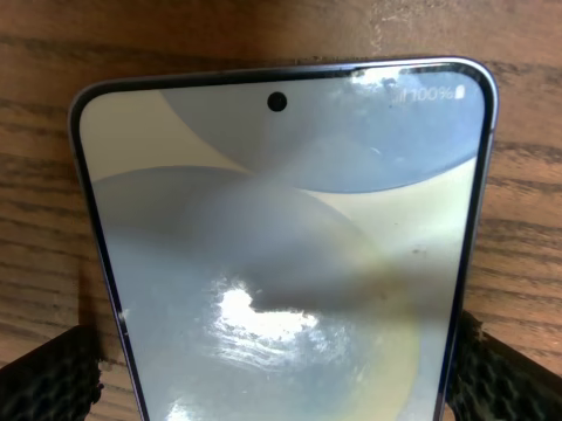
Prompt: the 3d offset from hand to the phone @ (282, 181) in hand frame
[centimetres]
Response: 0.6 centimeters to the right / 4.5 centimeters up / 0.1 centimeters back.

